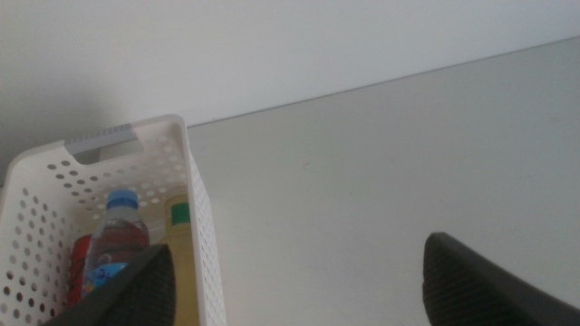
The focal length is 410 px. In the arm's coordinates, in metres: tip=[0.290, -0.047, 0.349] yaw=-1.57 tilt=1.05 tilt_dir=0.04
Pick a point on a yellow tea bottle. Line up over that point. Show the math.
Yellow tea bottle: pixel (182, 263)
Going straight down, the gripper lands: below the picture
Gap right in the picture ≈ -0.139 m
Gap up in the picture ≈ 0.138 m
Picture right, in the arm's axes = (cos(yaw), sin(yaw)) = (cos(-1.57), sin(-1.57)) = (0.001, -1.000)
Picture up, in the arm's axes = (-sin(yaw), cos(yaw)) = (1.000, 0.001)
Move = gap right · picture right + gap up · picture up = -0.139 · (0.001, -1.000) + 0.138 · (1.000, 0.001) = (0.138, 0.139) m
Goal = tip + move = (0.290, -0.047) + (0.138, 0.139) = (0.428, 0.092) m
Distance to move = √(0.138² + 0.139²) = 0.196 m
Lined up already (within 0.02 m)? 0.196 ≥ 0.02, so no
